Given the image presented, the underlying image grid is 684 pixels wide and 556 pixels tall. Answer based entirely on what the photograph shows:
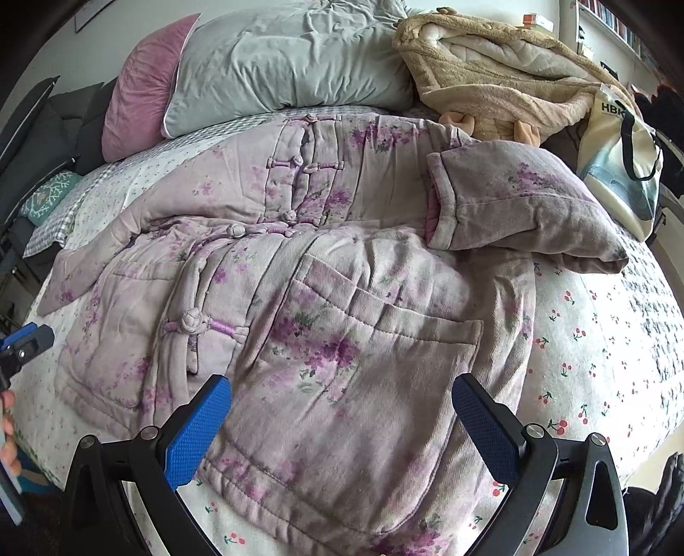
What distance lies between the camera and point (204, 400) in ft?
0.28

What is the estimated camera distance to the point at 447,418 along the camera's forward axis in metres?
0.15

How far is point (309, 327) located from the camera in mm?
201

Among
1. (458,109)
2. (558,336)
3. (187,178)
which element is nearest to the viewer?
(558,336)

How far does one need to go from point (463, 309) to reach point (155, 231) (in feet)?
1.44

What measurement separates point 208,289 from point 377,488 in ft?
0.64

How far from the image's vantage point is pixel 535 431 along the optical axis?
0.197ft

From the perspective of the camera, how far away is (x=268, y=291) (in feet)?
0.68

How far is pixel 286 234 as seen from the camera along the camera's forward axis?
236mm

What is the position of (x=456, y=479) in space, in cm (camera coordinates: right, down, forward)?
(6.8, 10.8, 12.1)

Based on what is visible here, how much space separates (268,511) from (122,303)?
262mm

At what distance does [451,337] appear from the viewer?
0.19m

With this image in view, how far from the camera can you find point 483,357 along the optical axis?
0.17 metres

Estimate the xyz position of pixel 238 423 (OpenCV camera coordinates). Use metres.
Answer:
(-0.079, 0.093, 0.173)

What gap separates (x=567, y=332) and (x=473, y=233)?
0.429ft

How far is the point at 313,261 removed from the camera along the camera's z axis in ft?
0.67

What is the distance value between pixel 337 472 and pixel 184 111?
93.6cm

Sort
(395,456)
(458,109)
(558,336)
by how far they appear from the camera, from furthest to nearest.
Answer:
(458,109)
(558,336)
(395,456)

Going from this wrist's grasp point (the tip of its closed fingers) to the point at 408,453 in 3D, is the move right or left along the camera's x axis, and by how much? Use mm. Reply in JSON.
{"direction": "right", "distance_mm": 40}

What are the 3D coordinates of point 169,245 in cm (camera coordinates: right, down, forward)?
(-22.1, -6.9, 27.7)

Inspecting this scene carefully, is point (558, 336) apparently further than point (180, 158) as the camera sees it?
No

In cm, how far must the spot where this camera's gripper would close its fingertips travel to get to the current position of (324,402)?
6.5

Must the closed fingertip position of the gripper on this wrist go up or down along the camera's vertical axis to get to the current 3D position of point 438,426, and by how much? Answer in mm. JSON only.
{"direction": "down", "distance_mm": 45}

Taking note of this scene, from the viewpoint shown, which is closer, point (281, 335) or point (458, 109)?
point (281, 335)

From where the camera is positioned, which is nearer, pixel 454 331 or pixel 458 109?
pixel 454 331

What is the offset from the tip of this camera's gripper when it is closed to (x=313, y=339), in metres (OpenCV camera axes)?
(-0.024, -0.005, 0.076)

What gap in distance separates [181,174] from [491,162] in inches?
16.50
